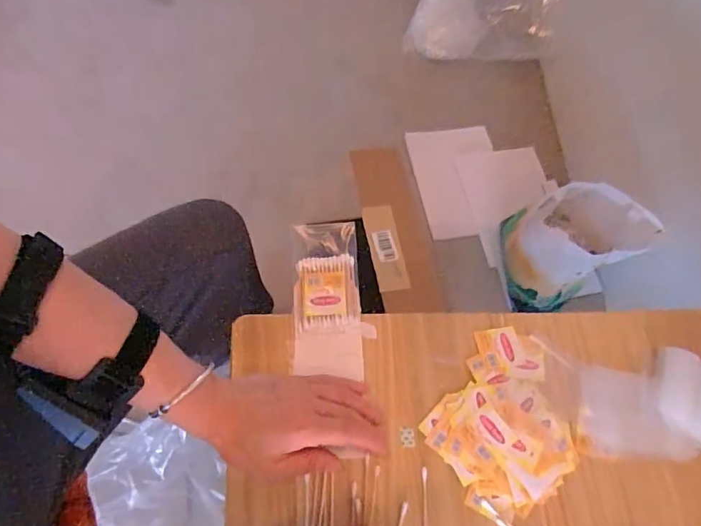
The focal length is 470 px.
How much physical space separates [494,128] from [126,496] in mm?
1770

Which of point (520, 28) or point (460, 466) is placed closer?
point (460, 466)

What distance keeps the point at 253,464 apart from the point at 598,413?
1.107 feet

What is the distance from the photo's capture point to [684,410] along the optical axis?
471mm

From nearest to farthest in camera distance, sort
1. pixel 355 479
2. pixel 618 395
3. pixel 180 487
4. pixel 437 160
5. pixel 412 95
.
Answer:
1. pixel 355 479
2. pixel 618 395
3. pixel 180 487
4. pixel 437 160
5. pixel 412 95

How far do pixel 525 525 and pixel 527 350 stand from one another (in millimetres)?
162

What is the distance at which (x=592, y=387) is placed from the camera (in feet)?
1.561

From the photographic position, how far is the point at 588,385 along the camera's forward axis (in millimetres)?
476

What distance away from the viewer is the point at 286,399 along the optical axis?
38.0 cm

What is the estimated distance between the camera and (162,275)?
0.513 metres

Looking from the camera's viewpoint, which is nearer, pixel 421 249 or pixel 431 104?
pixel 421 249

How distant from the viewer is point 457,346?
476mm

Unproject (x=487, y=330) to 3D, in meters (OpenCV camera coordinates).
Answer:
(0.141, 0.070, 0.490)

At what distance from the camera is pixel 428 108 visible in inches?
82.92

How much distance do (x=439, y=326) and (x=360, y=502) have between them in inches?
7.28

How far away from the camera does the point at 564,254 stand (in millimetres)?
1035

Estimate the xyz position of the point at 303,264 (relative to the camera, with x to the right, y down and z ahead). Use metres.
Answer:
(-0.050, 0.002, 0.486)

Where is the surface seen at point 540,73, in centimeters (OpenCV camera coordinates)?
(71.2, -71.3, 184.1)

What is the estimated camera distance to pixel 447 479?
0.420 m

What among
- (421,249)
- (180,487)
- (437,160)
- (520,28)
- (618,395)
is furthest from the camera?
(520,28)

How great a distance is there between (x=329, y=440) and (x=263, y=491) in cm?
7.9

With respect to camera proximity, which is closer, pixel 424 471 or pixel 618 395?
pixel 424 471

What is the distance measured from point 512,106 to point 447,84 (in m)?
0.321
